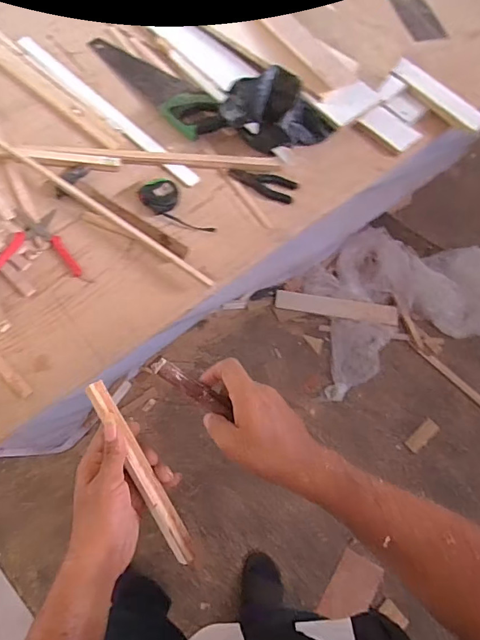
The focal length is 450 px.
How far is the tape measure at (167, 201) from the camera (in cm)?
90.6
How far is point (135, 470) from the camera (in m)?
0.465
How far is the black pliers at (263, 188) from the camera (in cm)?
93.5
